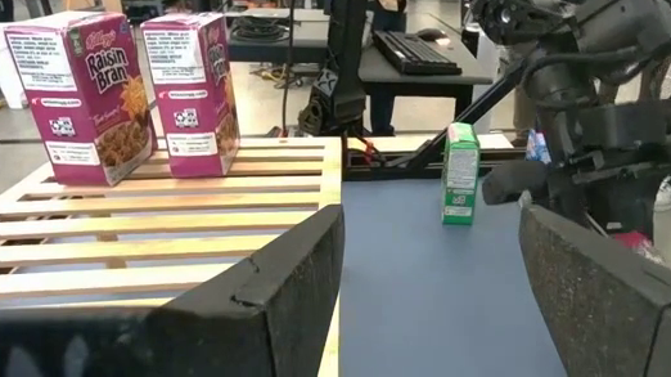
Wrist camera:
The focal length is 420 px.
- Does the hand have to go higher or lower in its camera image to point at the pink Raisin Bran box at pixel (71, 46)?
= up
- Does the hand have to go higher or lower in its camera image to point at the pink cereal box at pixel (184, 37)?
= up
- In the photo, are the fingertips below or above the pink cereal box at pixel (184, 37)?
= below
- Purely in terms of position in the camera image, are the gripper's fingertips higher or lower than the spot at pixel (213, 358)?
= higher
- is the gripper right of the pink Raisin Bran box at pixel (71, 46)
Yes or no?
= yes
